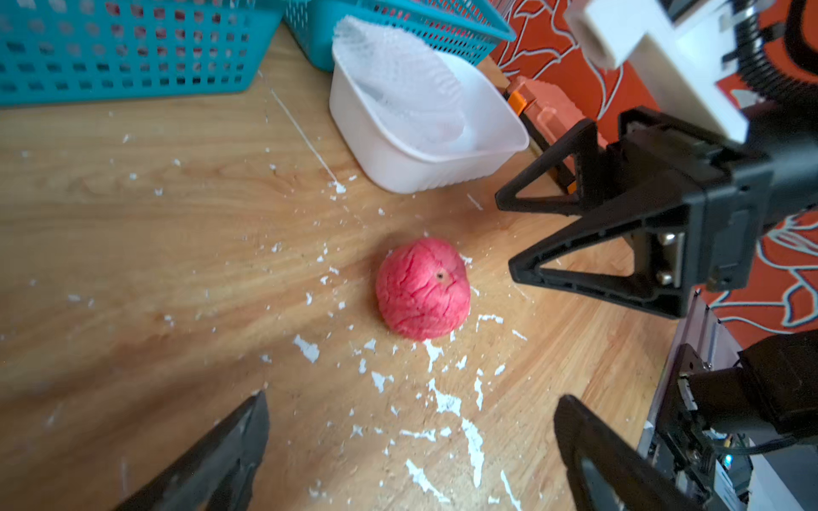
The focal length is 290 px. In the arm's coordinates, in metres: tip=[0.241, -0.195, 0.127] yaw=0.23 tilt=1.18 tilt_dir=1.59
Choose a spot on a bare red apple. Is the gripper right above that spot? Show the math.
Bare red apple: at (422, 288)
Where the gripper would land: (333, 442)
Error right in the picture ≈ 0.031 m
Error up in the picture ≈ 0.076 m
Picture right, in the arm's axes = (cos(yaw), sin(yaw)) = (cos(0.23), sin(0.23)) = (0.974, 0.228)
Picture up, in the arm's axes = (-sin(yaw), cos(yaw)) = (-0.228, 0.974)
Move = error right * picture right + error up * picture up = 0.031 * (0.974, 0.228) + 0.076 * (-0.228, 0.974) = (0.013, 0.081) m
Target = tip + move = (0.241, -0.195) + (0.013, 0.081) = (0.254, -0.114) m
Length of the move = sqrt(0.013^2 + 0.081^2) = 0.082 m
Lined up (within 0.02 m)? 0.082 >= 0.02, so no
